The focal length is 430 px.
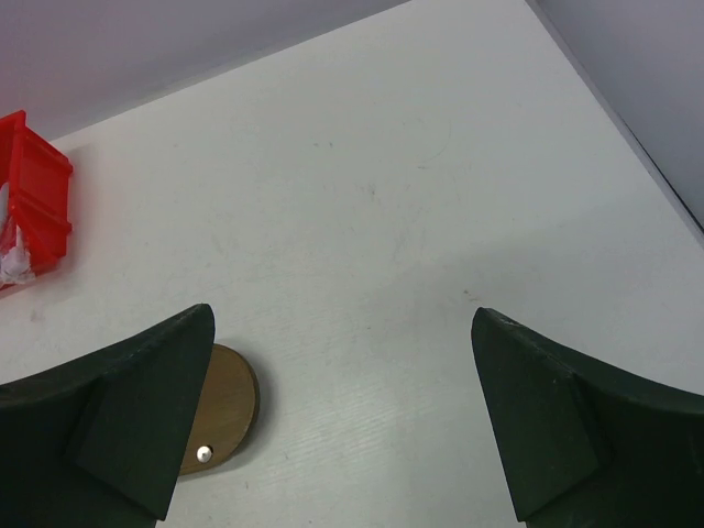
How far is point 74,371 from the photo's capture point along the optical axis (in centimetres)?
8.8

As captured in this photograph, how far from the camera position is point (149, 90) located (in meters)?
0.576

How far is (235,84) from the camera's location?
53.6cm

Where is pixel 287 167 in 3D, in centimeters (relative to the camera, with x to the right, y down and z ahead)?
(-6.6, -10.1, 46.3)

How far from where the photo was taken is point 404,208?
16.14 inches

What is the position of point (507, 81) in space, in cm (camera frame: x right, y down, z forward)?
(16.3, -18.6, 44.3)

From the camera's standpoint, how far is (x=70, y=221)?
1.658ft

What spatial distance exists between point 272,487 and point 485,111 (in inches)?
15.56

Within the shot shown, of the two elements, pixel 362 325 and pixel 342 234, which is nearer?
pixel 362 325

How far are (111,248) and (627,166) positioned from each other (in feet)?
1.706

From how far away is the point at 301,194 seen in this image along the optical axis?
0.444 meters

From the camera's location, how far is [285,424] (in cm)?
35.4

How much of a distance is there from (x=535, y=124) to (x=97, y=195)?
1.618 feet

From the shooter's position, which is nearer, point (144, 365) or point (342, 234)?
point (144, 365)

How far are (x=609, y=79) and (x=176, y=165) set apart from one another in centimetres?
47.7

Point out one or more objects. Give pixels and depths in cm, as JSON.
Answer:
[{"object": "red three-compartment bin", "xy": [39, 198], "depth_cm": 46.2}]

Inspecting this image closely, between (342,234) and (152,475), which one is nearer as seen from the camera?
(152,475)

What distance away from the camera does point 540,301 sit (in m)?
0.346
